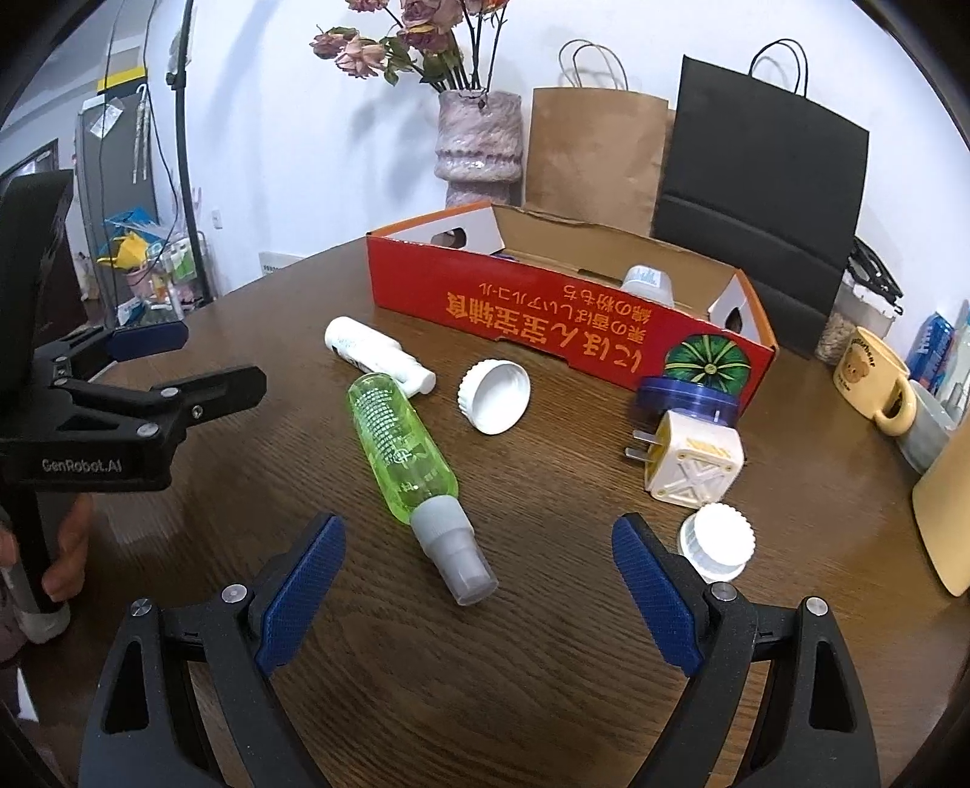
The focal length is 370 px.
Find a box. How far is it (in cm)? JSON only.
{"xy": [550, 294], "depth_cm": 23.4}
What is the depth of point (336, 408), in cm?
22.1
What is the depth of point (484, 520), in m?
0.166
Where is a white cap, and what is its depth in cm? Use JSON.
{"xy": [442, 529], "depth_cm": 13.4}
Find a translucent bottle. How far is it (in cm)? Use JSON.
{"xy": [416, 480], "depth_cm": 14.7}
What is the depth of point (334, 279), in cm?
39.1
